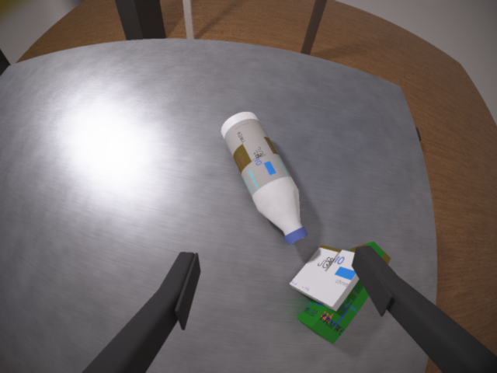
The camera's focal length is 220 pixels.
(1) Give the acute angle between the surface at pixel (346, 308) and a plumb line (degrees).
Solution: 90
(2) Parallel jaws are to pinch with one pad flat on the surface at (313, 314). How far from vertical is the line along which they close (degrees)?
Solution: 90
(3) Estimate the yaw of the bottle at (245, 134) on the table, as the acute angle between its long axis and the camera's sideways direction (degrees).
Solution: 66
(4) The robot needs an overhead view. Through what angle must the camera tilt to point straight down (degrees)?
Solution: 23
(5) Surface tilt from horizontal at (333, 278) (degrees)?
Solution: 62
